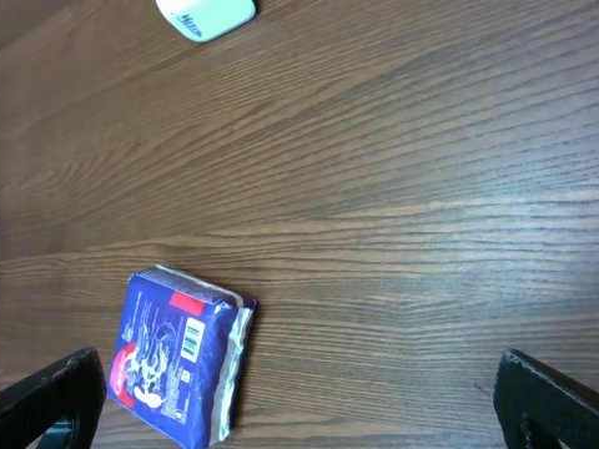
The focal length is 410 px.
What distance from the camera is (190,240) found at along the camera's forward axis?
42.3 cm

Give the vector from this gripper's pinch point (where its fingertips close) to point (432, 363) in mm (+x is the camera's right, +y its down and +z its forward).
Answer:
(96, 66, 197)

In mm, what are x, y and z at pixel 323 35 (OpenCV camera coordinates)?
(22, -172, 367)

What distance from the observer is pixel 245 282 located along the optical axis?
382mm

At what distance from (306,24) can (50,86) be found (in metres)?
0.442

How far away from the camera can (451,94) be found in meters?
0.305

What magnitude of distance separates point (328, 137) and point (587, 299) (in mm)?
222

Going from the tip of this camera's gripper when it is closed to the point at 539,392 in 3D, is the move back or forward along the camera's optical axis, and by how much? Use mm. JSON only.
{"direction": "back", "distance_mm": 18}

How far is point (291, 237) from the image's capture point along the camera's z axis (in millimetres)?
361

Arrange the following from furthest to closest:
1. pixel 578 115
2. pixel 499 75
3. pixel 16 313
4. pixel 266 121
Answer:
pixel 16 313 > pixel 266 121 > pixel 499 75 > pixel 578 115

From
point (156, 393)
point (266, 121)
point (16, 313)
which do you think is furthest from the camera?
point (16, 313)

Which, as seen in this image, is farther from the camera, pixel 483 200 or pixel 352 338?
pixel 352 338

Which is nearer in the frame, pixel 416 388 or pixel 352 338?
pixel 416 388

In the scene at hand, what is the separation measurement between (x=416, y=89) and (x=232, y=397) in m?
0.300

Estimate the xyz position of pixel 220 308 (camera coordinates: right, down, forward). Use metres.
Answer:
(-0.064, 0.068, 0.328)

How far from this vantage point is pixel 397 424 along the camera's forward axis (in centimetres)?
29.9

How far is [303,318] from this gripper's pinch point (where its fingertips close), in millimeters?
256

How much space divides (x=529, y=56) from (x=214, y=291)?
0.303 meters

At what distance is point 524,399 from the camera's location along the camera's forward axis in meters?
0.083

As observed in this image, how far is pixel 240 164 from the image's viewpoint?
40.0cm

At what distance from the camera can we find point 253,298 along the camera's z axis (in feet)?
1.226

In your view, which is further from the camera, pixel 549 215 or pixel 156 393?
pixel 156 393

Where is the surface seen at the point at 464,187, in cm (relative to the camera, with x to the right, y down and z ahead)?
(12.0, -2.7, 29.3)

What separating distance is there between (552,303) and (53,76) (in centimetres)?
68.9

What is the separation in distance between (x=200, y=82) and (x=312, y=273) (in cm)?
24.9

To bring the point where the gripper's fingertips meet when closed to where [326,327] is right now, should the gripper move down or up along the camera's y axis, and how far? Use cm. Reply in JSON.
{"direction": "down", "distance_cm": 5.1}

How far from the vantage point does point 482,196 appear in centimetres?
28.7
